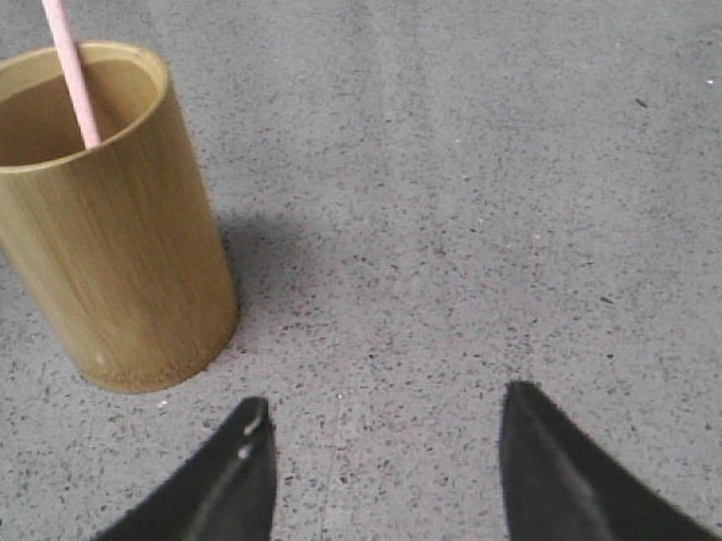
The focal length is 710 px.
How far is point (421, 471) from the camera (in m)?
0.285
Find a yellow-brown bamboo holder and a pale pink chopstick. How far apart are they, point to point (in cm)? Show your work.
Yellow-brown bamboo holder: at (105, 230), depth ≈ 24.8 cm
Pale pink chopstick: at (58, 31), depth ≈ 27.0 cm
Difference across the image ≈ 8.0 cm
Depth difference = 27.0 - 24.8 = 2.2 cm
Total distance = √(difference across the image² + depth difference²) = √(8.0² + 2.2²) = 8.3 cm
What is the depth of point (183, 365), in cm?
31.3
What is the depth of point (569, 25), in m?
0.530
